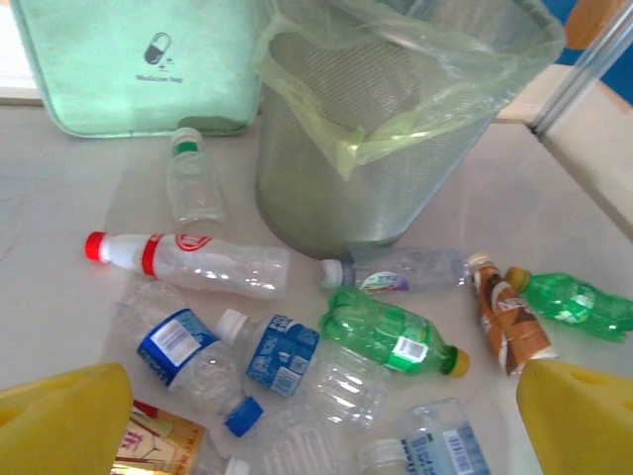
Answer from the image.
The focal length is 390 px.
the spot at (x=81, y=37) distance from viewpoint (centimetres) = 40.4
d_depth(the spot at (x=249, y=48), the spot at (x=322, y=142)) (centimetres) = 15.5
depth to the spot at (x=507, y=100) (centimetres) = 29.5
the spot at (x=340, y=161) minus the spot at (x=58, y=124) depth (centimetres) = -14.9
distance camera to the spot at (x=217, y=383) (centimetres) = 31.6
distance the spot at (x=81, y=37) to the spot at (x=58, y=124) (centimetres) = 11.8
